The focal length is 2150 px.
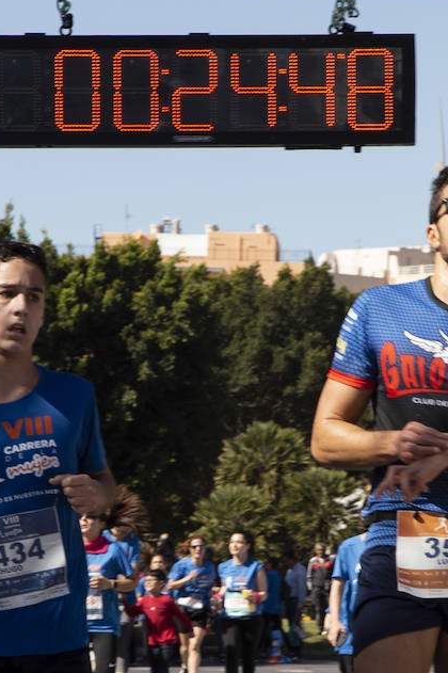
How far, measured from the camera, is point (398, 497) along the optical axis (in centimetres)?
537

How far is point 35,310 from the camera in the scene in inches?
229

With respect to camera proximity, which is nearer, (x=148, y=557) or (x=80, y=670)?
(x=80, y=670)

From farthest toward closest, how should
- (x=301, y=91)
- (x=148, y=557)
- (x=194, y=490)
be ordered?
(x=194, y=490)
(x=148, y=557)
(x=301, y=91)

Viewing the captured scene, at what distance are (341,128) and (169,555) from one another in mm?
27950

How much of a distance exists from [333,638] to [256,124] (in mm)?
5280

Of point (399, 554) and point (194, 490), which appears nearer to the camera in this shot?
point (399, 554)

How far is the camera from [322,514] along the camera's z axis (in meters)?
59.0

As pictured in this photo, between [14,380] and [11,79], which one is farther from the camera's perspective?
[11,79]

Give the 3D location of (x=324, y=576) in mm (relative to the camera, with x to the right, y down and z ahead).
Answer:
(2054, 4890, 43687)

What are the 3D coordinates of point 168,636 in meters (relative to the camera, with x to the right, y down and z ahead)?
(-0.58, 3.07, 21.92)

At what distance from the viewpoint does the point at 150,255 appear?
212 ft

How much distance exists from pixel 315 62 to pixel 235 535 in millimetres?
12386

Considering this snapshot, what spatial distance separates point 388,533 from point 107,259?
58.6 m

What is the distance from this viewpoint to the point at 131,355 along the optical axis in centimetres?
6209

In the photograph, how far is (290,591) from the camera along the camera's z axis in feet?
135

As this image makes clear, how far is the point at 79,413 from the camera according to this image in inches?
225

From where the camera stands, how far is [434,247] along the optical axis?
556 cm

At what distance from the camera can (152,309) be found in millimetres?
62785

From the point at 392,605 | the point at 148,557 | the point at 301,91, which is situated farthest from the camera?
the point at 148,557

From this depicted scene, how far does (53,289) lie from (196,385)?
5043mm

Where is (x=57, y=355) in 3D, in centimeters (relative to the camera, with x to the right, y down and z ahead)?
(-474, 55, 6129)

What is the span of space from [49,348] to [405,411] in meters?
55.2
